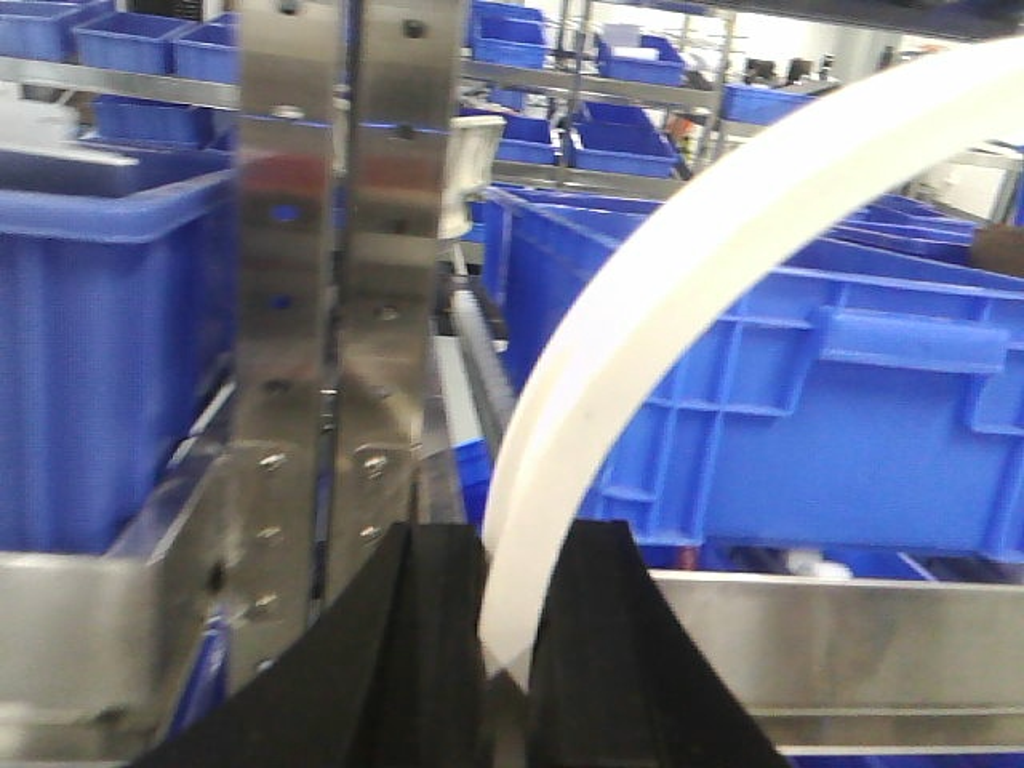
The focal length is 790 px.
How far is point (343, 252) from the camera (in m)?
0.42
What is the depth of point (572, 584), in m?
0.09
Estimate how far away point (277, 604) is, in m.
0.48
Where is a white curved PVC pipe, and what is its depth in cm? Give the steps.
Pixel: (671, 274)
Edges: (484, 548), (952, 50)
Span in pixels = sqrt((952 - 484)**2 + (548 - 50)**2) = 683 px
Real span ~ 8.3 cm
Depth = focal length * real span / span in pixels = 790 * 8.3 / 683 = 9.6 cm
